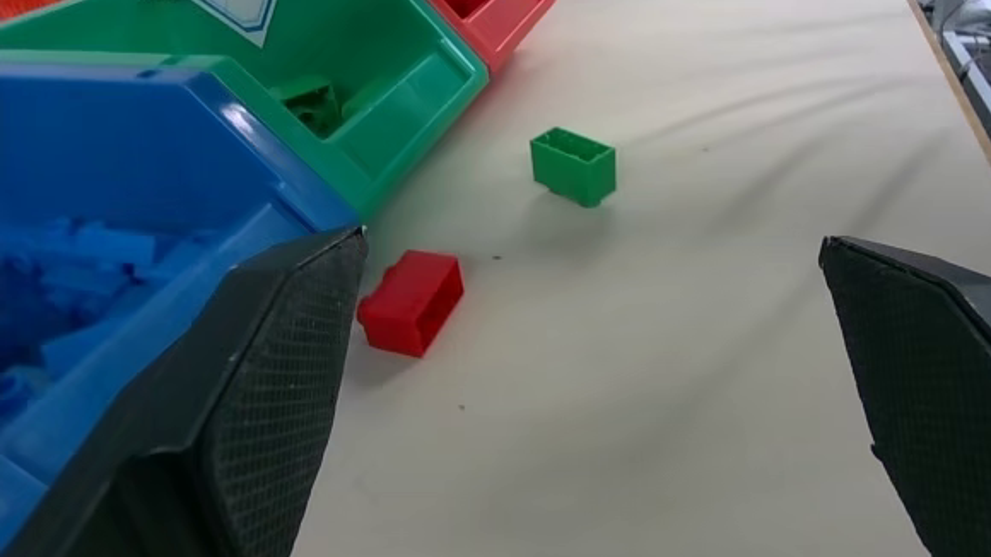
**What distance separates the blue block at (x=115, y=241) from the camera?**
I'd estimate 9 inches.

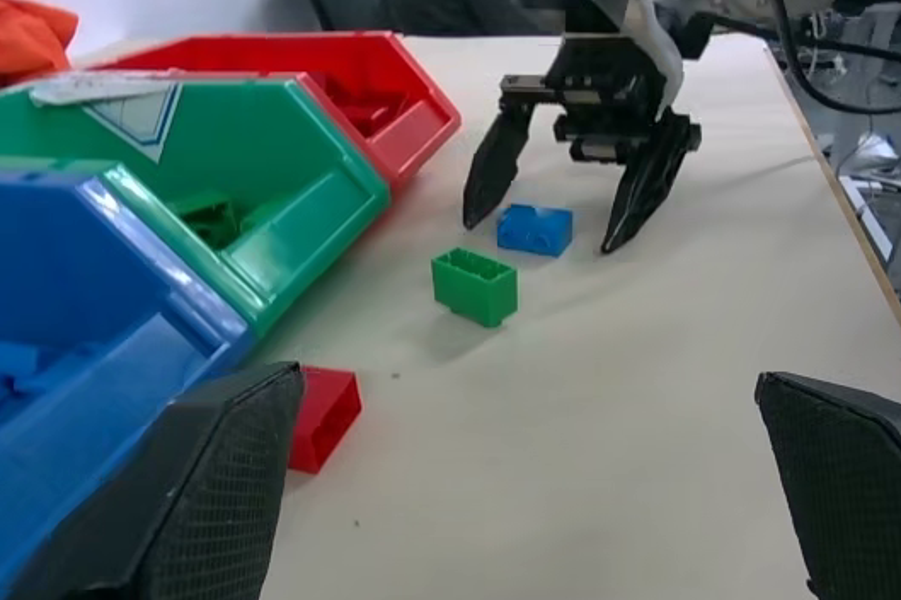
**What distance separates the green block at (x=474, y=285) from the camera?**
I'd estimate 10 inches.

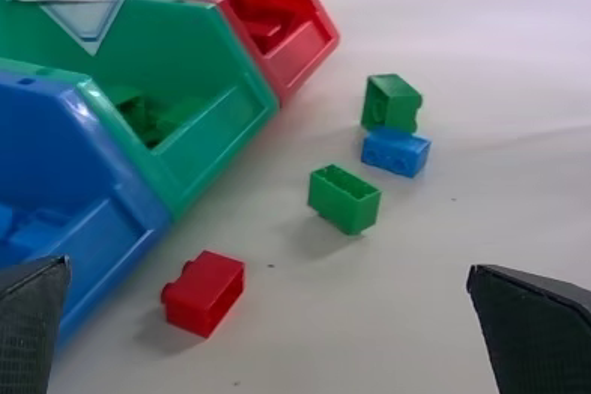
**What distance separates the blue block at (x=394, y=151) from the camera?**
I'd estimate 13 inches.

